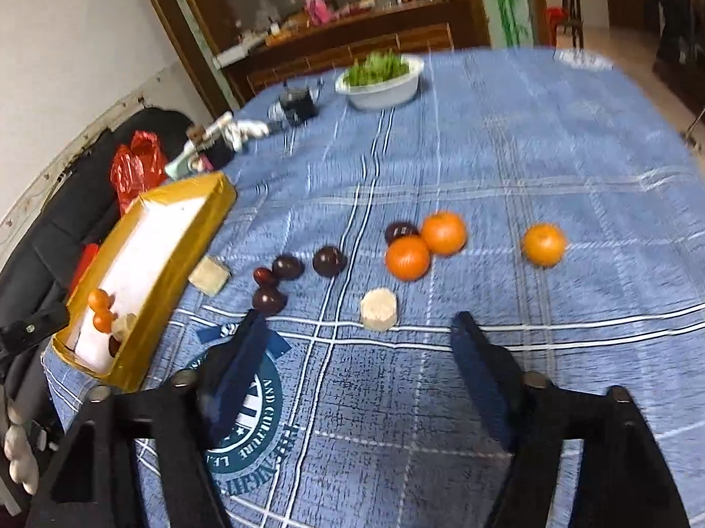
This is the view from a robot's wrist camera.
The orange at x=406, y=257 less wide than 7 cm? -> yes
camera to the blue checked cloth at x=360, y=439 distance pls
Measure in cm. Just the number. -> 16.6
